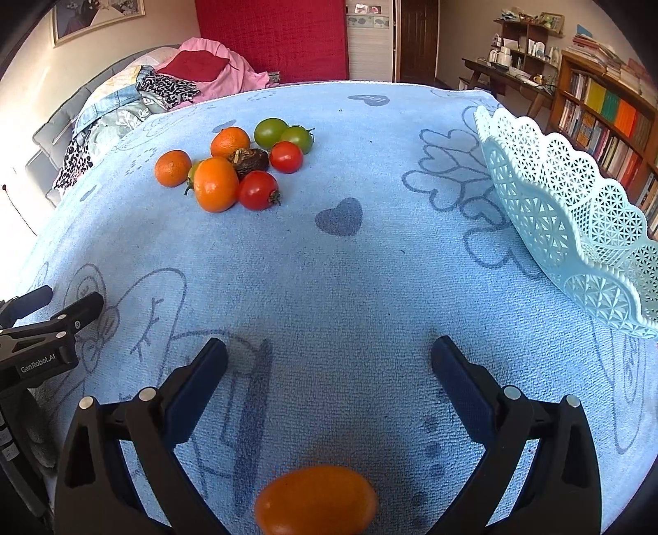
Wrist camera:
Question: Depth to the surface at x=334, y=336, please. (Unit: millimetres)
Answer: 118

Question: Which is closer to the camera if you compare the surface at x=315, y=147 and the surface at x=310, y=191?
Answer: surface at x=310, y=191

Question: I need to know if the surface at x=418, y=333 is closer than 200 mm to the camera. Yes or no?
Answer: Yes

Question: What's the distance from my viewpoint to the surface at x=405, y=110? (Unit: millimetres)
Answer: 280

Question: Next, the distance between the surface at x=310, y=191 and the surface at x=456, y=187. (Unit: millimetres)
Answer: 116

